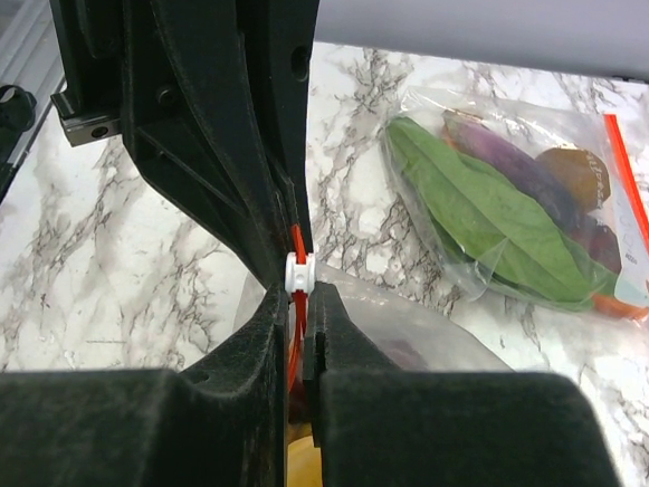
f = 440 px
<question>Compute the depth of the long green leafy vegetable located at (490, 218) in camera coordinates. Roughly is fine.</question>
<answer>Around 0.36 m</answer>
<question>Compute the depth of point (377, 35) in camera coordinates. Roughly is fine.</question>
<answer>Around 0.57 m</answer>
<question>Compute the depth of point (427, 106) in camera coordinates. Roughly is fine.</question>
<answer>Around 0.46 m</answer>
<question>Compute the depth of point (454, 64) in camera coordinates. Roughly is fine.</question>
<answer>Around 0.54 m</answer>
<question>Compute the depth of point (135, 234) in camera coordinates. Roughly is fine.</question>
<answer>Around 0.41 m</answer>
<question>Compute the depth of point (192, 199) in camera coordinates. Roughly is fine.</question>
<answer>Around 0.16 m</answer>
